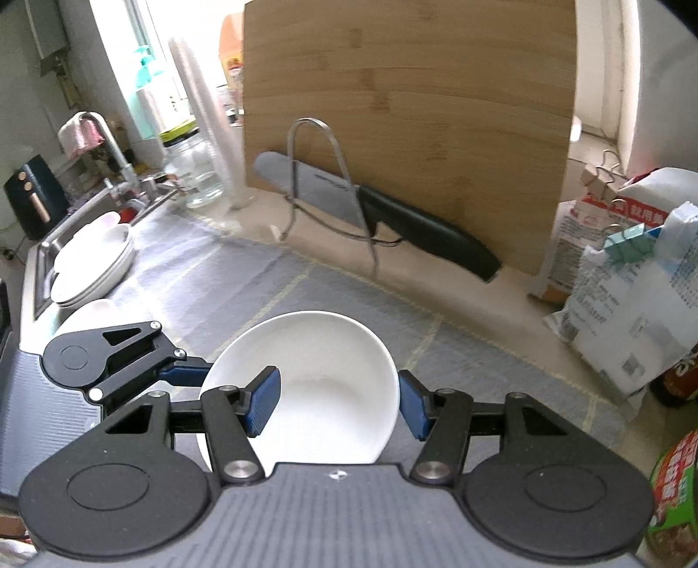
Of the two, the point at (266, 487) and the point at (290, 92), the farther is the point at (290, 92).
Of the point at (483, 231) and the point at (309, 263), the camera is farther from the point at (309, 263).
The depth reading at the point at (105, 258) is 47.5 cm.
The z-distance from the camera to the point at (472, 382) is 21.9 cm.
